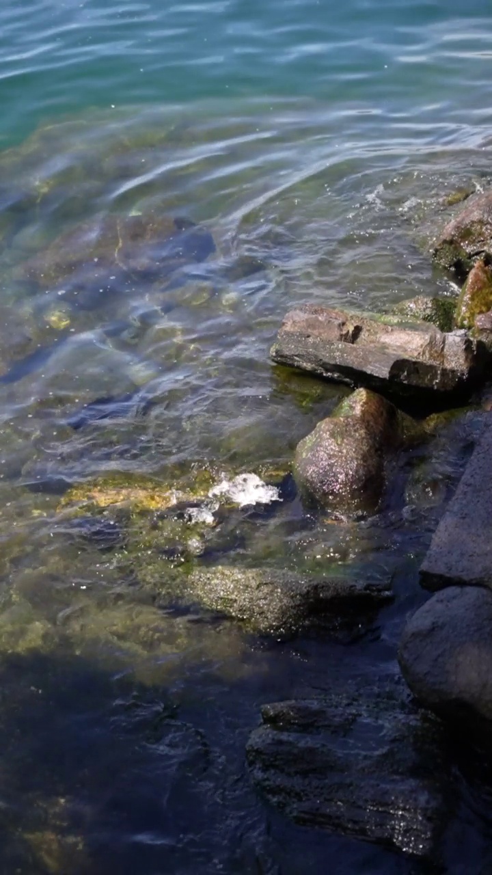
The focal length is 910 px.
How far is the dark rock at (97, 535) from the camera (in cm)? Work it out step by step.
Edge pixels: (71, 520), (120, 544)
Real size ≈ 35.7 cm
Size in the image = √((120 - 71)² + (544 - 520)²) = 55 px
Distance = focal length × real size / size in the image = 910 × 35.7 / 55 = 590.7 cm
